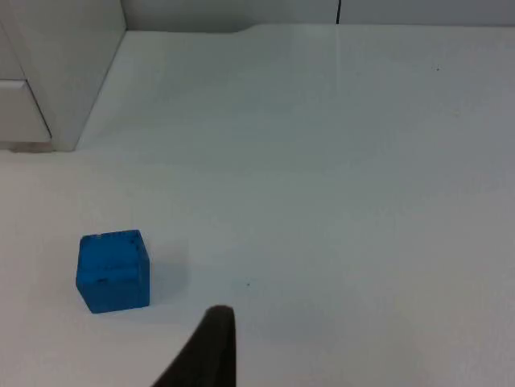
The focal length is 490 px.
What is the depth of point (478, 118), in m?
0.604
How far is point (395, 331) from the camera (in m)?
0.419
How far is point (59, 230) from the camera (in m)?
0.488
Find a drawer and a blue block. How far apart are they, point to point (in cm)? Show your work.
Drawer: at (22, 124), depth ~ 52.8 cm
Blue block: at (113, 269), depth ~ 40.0 cm
Difference in the image plane ~ 19.3 cm
Depth difference = 52.8 - 40.0 = 12.8 cm
Distance = sqrt(difference in the image plane**2 + depth difference**2) = sqrt(19.3**2 + 12.8**2) = 23.2 cm
